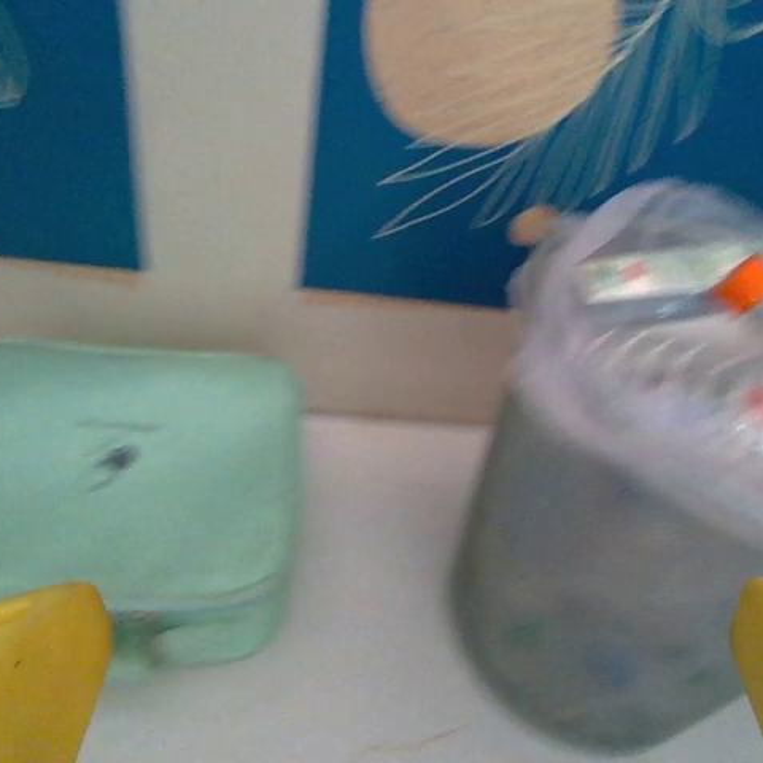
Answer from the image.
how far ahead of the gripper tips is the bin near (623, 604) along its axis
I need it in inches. 6.1 inches.
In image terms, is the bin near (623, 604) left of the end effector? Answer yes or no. No.
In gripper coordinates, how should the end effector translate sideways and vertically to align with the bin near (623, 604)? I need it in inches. Right by 4.0 inches and down by 6.1 inches.
